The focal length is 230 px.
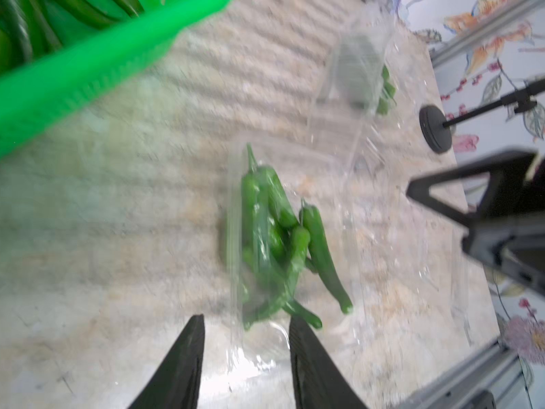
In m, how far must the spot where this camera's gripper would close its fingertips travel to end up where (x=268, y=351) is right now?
0.161

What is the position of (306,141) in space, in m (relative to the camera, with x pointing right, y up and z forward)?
(0.045, 0.081, 0.319)

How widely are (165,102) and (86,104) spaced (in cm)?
6.6

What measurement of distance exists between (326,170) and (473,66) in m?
0.658

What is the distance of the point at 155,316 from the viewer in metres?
0.177

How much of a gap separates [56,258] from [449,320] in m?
0.573

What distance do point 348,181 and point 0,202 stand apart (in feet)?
1.206

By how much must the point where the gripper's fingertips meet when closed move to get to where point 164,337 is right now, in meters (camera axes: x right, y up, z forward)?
(-0.077, -0.052, 0.083)

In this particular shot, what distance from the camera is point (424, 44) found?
66.9cm

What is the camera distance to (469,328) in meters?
0.485

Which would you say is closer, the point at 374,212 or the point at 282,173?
the point at 282,173

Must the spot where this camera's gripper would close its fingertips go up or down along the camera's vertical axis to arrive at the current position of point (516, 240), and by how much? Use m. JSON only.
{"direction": "up", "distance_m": 0.034}

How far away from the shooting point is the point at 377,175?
0.405 m

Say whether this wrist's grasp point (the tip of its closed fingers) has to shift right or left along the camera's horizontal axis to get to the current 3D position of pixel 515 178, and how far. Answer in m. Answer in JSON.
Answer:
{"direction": "right", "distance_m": 0.175}

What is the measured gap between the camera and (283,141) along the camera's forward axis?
0.294 metres

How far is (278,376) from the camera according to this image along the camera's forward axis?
231 mm

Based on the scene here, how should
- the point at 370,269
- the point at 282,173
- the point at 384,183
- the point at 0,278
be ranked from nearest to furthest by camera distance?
the point at 0,278, the point at 282,173, the point at 370,269, the point at 384,183

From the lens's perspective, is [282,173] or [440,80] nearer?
[282,173]

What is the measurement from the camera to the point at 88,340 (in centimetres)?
15.1

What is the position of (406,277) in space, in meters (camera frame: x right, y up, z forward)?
(0.210, -0.109, 0.393)

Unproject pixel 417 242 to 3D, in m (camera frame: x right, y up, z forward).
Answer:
(0.251, -0.062, 0.434)

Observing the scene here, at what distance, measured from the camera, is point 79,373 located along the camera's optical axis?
145 mm

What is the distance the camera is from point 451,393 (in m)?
0.406

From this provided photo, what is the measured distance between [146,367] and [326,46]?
470 mm

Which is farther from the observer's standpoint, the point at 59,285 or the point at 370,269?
the point at 370,269

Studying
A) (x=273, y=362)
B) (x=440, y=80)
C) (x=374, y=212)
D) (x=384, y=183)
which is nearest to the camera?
(x=273, y=362)

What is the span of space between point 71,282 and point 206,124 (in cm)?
17.2
